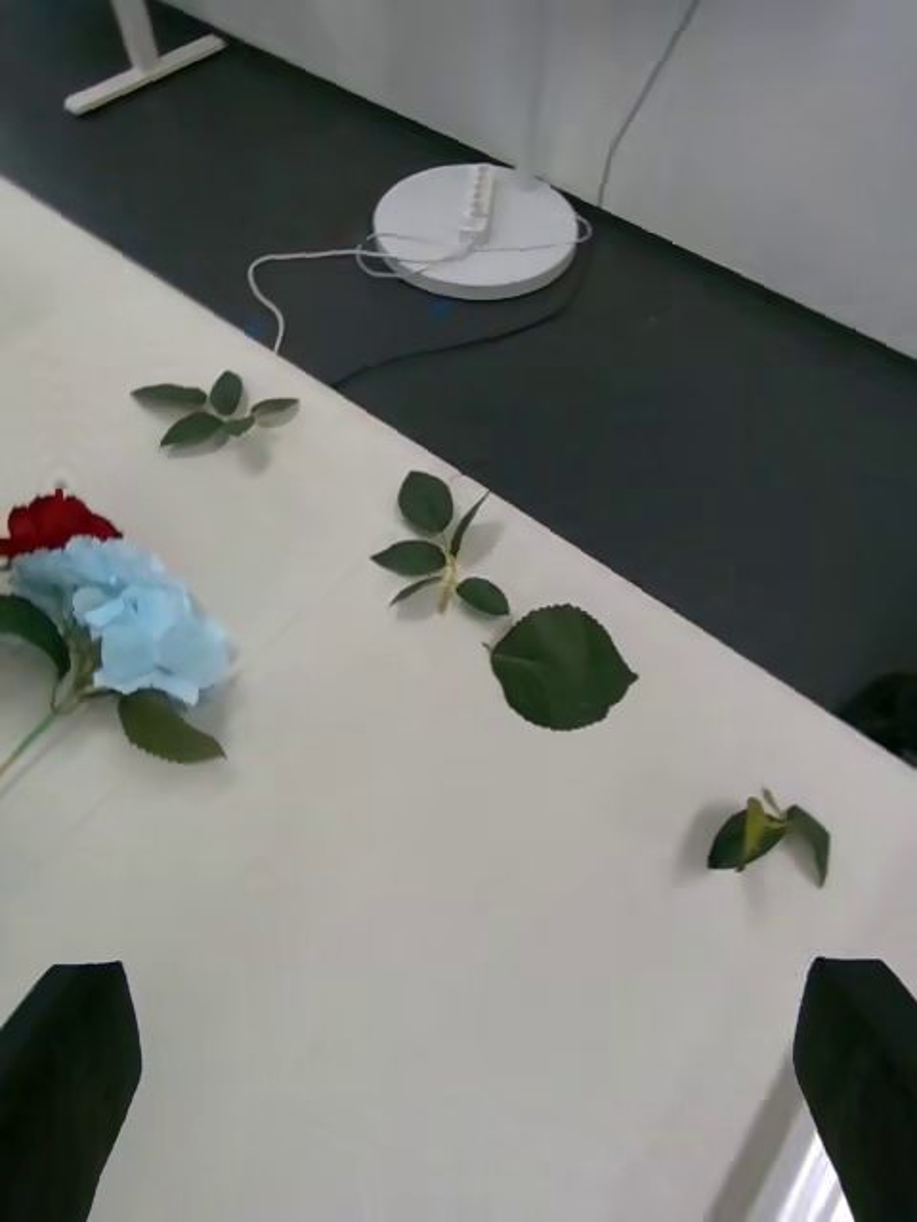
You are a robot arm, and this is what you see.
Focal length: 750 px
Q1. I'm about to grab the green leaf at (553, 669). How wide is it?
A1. 9.2 centimeters

